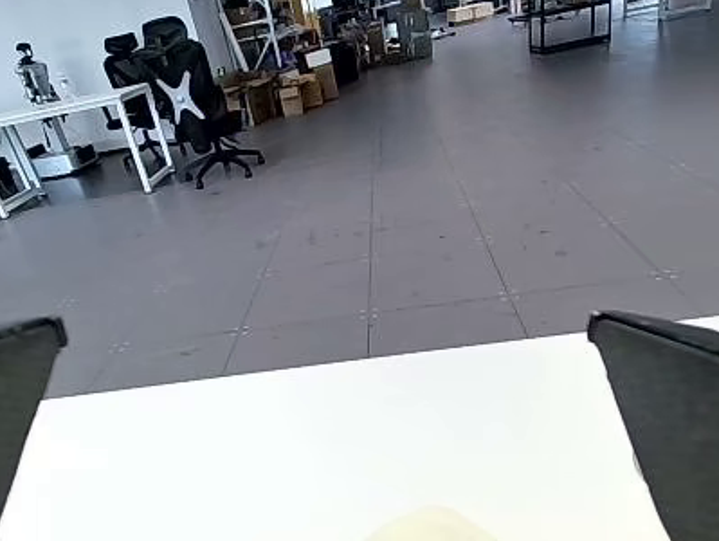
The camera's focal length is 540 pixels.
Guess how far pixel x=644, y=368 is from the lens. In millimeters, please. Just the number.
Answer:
81
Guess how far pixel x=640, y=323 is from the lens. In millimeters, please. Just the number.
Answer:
83
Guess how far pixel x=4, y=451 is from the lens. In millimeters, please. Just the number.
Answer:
81
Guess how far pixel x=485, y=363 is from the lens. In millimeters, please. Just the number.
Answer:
436
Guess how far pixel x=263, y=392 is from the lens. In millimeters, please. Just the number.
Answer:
466
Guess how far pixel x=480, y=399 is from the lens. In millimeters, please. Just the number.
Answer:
398
